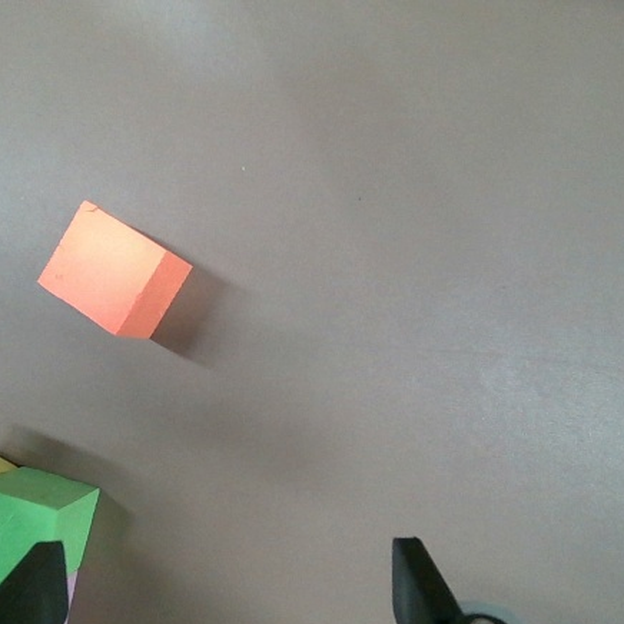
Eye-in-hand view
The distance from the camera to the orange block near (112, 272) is 12.8 inches.
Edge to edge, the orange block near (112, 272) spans 3.0 inches.
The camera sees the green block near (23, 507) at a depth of 13.0 inches.
